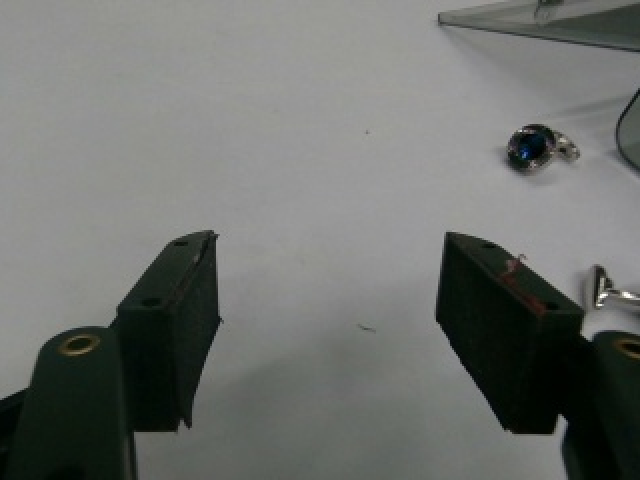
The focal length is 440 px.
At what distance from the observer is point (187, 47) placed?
0.229 metres

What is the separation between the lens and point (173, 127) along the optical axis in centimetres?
18.5

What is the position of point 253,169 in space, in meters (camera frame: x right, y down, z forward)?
(-0.027, -0.028, 0.172)

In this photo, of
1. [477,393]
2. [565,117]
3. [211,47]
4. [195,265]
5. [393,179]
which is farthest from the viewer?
[211,47]

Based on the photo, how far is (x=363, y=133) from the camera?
0.192 meters

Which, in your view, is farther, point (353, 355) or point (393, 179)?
point (393, 179)

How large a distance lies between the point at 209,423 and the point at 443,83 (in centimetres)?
19.2

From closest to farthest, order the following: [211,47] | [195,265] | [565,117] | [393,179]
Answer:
[195,265]
[393,179]
[565,117]
[211,47]

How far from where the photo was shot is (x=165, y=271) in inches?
3.07

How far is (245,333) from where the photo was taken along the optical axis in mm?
126

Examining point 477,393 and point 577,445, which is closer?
point 577,445

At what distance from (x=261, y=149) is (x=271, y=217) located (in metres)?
0.039

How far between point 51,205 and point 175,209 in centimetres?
4.6

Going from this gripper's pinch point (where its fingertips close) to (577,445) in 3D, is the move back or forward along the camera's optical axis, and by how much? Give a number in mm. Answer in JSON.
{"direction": "back", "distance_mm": 47}

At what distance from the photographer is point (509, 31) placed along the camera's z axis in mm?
224

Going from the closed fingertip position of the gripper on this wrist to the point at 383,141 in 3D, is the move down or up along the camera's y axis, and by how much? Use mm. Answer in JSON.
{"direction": "up", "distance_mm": 50}

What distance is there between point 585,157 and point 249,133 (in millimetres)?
144

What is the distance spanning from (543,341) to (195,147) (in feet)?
0.487

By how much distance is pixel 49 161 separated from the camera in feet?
0.543

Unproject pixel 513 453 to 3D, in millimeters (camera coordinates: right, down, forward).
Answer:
(48, 54, 112)

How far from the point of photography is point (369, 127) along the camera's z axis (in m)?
0.195

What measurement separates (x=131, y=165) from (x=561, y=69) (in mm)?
224

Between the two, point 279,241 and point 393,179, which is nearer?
point 279,241

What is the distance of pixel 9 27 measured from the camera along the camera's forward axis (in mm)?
230

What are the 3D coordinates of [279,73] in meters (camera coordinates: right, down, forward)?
(-0.021, -0.085, 0.219)

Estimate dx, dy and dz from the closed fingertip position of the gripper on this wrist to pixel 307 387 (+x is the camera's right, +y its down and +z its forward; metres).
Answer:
(-0.005, 0.032, 0.004)

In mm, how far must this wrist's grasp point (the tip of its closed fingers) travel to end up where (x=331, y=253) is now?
34
